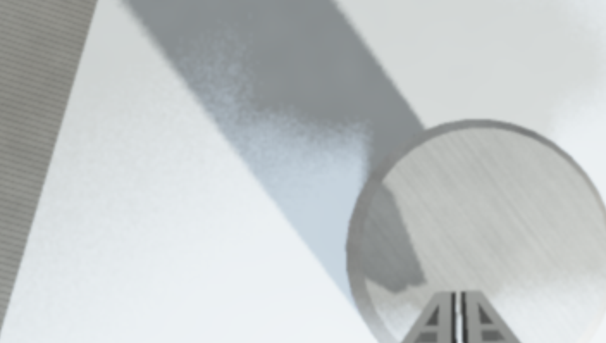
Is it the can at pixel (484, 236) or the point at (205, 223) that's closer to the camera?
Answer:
can at pixel (484, 236)
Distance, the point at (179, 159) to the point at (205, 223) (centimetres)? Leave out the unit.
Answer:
3.0
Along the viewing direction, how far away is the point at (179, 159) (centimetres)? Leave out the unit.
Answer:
26.8
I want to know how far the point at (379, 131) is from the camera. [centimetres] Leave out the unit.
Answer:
26.2
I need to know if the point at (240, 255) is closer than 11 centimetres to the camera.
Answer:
no
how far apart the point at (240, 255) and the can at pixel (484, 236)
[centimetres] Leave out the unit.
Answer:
13.8
